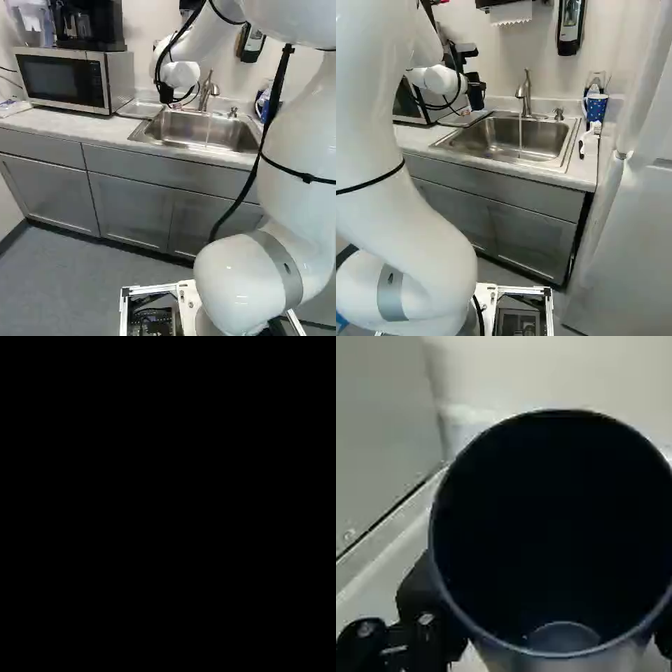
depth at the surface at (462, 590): 14.6 cm.
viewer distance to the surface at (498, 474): 15.0 cm.
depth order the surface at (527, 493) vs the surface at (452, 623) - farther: The surface at (527, 493).
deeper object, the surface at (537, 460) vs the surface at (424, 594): The surface at (537, 460).
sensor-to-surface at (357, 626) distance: 13.3 cm.
